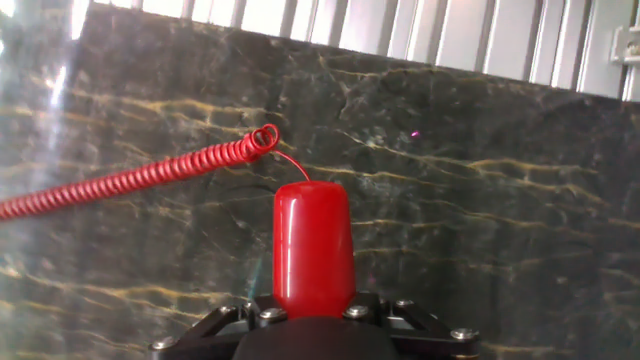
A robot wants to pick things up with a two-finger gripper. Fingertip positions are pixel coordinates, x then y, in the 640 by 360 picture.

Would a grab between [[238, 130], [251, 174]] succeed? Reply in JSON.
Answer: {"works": false, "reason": "off_balance"}

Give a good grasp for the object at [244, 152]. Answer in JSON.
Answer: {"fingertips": [[195, 142], [208, 182]]}

